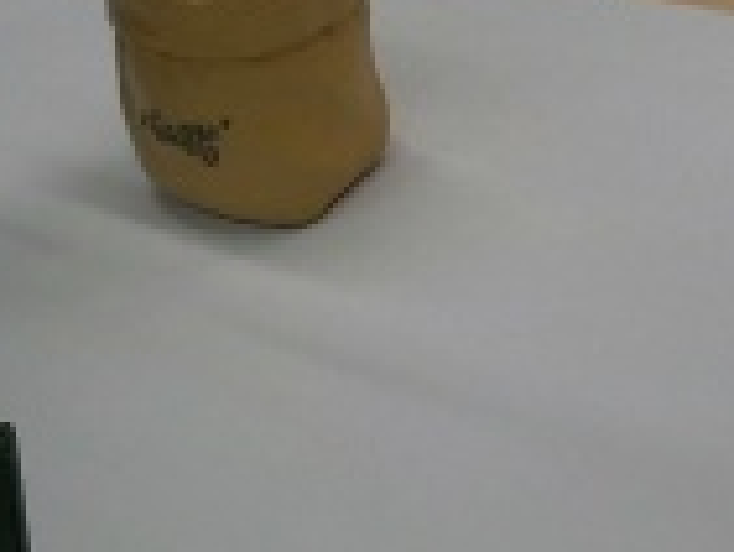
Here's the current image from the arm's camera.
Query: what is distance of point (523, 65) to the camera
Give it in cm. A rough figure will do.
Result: 42 cm
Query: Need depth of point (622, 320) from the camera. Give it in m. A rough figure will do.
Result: 0.30 m
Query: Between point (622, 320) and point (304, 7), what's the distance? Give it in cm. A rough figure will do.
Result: 12 cm
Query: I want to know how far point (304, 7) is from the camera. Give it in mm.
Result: 324 mm
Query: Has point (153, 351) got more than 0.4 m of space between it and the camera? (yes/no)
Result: no
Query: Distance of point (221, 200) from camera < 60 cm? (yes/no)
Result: yes
